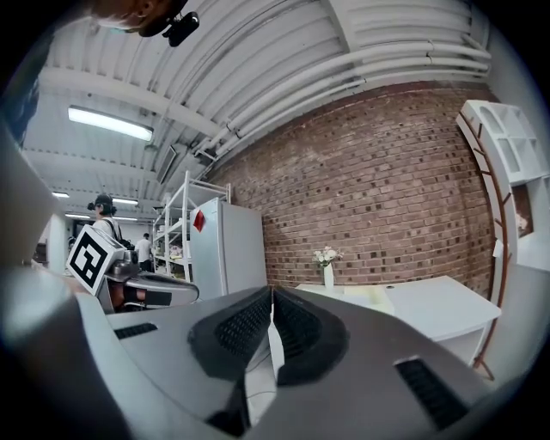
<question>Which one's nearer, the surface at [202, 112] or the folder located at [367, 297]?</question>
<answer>The folder located at [367, 297].</answer>
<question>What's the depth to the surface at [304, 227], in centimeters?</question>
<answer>115.5 cm.</answer>
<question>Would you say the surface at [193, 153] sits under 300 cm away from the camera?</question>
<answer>Yes.</answer>
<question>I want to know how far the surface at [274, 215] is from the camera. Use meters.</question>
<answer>1.348 m.</answer>
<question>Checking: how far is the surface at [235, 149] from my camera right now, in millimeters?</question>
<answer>1845 mm.</answer>
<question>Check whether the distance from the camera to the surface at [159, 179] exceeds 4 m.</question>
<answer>No.</answer>
